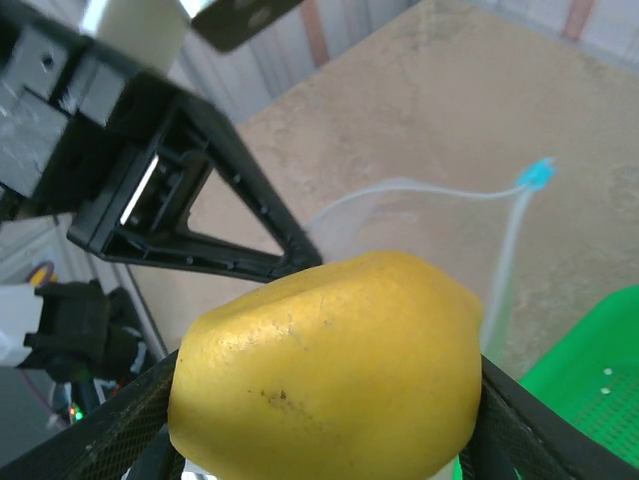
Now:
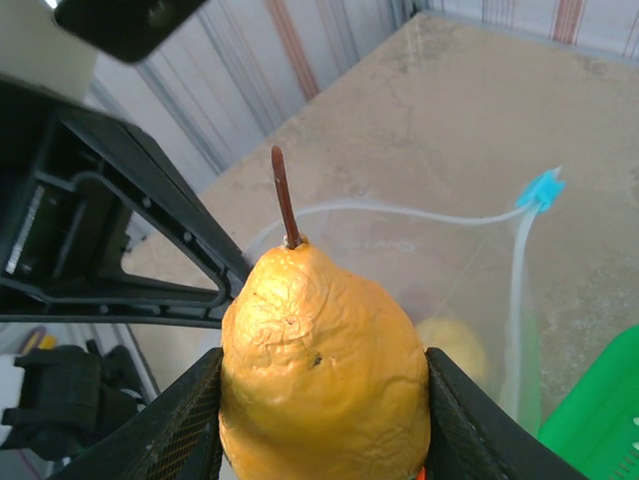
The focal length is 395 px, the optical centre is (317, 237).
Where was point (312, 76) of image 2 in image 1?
[323, 42]
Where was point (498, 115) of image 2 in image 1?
[500, 105]
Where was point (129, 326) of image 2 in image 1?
[130, 270]
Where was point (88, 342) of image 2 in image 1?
[92, 281]
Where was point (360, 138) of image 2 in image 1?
[367, 111]
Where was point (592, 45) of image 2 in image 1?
[597, 46]
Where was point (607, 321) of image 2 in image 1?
[570, 303]
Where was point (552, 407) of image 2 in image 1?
[512, 372]
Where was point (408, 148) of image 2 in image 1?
[412, 127]
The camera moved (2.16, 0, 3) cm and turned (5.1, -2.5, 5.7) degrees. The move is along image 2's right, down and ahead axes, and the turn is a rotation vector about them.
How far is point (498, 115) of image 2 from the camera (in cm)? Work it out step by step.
Match in image 1: (500, 105)
Lens distortion: small
Without the rotation = (500, 105) rotated by (-5.1, 2.5, -5.7) degrees = (504, 123)
Parallax in y = 123 − 115 = 8 px, too small to triangulate
Depth by eye ≈ 52.4 cm
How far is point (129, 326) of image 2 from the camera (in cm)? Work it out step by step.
Match in image 1: (130, 270)
Lens distortion: small
Without the rotation = (130, 270) rotated by (-5.1, 2.5, -5.7) degrees = (154, 322)
Parallax in x = 154 − 129 = 25 px
Pixels from centre = 154 − 317 = -163 px
Depth = (focal length × move right − pixels from centre × move ahead) ÷ parallax = (395 × 2.16 − (-163) × 3) ÷ 25 = (853.2 − (-489)) ÷ 25 = 1342.2 ÷ 25 = 53.7 cm
